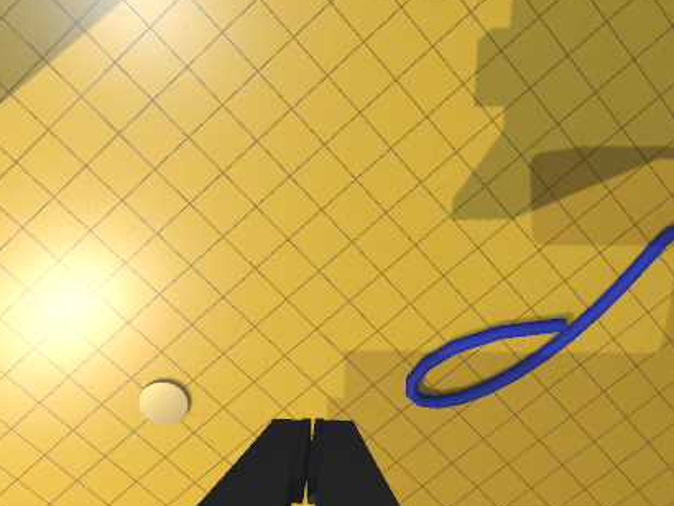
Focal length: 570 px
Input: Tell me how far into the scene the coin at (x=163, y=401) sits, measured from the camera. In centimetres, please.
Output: 21.7
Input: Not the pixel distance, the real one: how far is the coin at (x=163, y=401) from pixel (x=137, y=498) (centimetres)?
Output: 4.7
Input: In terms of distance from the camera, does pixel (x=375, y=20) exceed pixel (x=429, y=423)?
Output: no
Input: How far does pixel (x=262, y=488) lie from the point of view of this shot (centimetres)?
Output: 11.1
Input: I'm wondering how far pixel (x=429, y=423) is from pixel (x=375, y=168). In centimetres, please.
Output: 10.3
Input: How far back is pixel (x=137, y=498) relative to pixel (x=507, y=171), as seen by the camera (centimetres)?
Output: 4.0
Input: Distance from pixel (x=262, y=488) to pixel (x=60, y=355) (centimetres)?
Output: 13.4
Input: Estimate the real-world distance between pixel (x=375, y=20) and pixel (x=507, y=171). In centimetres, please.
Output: 6.7
